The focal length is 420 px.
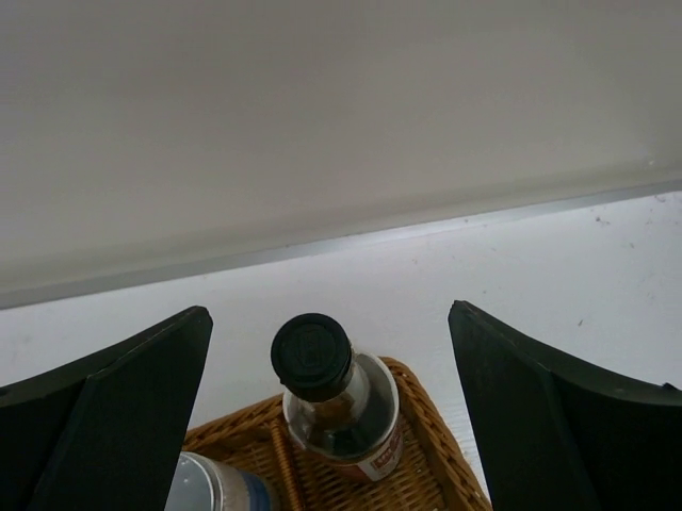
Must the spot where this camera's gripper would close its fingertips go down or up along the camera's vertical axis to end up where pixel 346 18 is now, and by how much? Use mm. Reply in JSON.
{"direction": "up", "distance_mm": 195}

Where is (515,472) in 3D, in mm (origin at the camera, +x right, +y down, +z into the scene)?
(39, 48, 93)

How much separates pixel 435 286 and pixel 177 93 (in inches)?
12.27

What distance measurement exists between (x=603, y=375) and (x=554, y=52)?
1.175 ft

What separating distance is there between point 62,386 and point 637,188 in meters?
0.601

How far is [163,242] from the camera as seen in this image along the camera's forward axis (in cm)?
49.3

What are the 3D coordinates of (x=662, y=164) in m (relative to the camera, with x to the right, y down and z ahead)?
(0.381, -0.113, 0.494)

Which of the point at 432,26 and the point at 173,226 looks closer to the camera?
the point at 432,26

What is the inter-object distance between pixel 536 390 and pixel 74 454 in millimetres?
88

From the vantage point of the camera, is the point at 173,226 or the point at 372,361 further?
the point at 173,226

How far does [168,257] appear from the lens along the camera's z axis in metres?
0.517

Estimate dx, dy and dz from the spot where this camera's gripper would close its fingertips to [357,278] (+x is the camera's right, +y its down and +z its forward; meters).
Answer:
(0.022, 0.002, 0.327)

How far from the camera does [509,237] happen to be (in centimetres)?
48.4

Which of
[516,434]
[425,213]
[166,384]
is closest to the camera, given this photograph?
[516,434]

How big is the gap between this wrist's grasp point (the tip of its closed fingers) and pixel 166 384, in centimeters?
5.8

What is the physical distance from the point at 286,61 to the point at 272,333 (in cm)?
26.7

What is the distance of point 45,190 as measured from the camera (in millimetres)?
401

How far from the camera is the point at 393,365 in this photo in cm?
35.2

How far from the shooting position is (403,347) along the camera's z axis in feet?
1.392

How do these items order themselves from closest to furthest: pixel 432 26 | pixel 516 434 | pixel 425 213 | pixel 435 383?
pixel 516 434, pixel 432 26, pixel 435 383, pixel 425 213

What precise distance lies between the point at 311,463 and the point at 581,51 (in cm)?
42.5

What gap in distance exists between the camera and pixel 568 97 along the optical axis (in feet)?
1.286

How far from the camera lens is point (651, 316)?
412 millimetres

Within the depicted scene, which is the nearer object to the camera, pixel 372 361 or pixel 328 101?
pixel 372 361

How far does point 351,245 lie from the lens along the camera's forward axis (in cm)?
50.4

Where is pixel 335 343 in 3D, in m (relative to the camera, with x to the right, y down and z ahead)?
(-0.003, 0.032, 0.159)

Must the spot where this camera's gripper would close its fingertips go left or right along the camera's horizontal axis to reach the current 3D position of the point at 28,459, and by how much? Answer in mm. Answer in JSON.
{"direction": "left", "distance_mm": 44}
